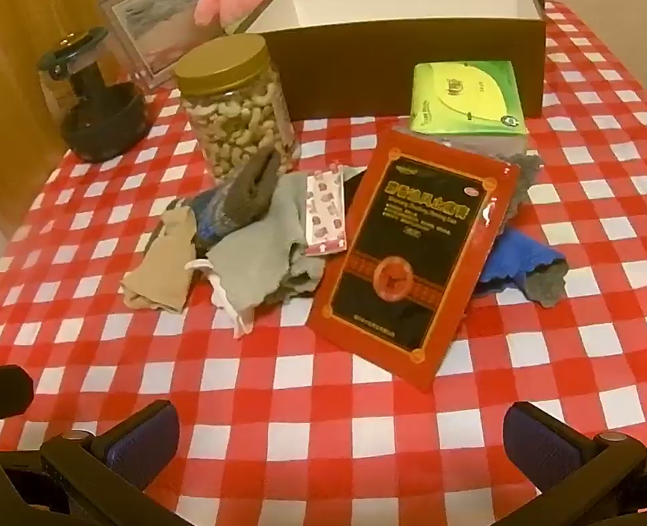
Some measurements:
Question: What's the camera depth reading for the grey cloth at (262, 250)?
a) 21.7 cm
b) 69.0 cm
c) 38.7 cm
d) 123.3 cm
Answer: c)

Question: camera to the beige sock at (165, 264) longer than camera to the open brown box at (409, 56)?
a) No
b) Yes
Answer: a)

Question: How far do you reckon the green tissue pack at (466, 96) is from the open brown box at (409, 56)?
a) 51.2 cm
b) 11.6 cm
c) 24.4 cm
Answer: b)

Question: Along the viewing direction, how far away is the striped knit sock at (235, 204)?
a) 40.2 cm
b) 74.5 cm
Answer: a)

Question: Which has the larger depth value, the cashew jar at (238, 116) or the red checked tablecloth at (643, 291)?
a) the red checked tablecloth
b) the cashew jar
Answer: b)

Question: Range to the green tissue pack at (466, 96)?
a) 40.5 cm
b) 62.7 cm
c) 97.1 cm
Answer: a)

